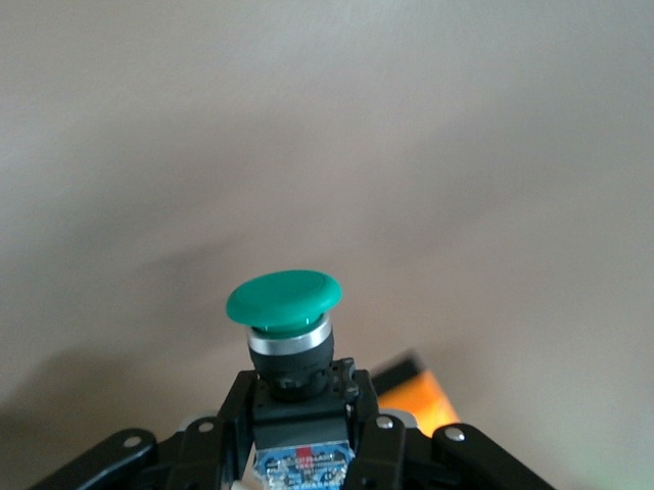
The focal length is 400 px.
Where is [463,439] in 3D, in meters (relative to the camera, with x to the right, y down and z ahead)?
(0.036, 0.052, 0.105)

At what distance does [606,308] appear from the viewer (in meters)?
0.350

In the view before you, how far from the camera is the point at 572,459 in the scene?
1.402ft

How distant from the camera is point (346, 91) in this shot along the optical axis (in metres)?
0.244

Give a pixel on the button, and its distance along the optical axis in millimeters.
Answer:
(285,298), 125 millimeters

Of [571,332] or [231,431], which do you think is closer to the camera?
[231,431]

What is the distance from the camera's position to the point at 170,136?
238 millimetres

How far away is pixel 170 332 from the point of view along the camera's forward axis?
287 millimetres

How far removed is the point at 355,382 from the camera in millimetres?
141

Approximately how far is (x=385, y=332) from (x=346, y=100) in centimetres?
18.0

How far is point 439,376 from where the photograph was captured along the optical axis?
0.347 metres

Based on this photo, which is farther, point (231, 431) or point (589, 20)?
point (589, 20)

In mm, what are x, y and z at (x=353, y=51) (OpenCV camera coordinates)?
(14, -117, 236)

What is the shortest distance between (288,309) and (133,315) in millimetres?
204

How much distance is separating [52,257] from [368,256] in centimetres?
21.1

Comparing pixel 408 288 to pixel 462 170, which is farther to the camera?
pixel 408 288

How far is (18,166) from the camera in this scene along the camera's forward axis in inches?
9.05

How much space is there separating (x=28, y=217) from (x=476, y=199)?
297 mm
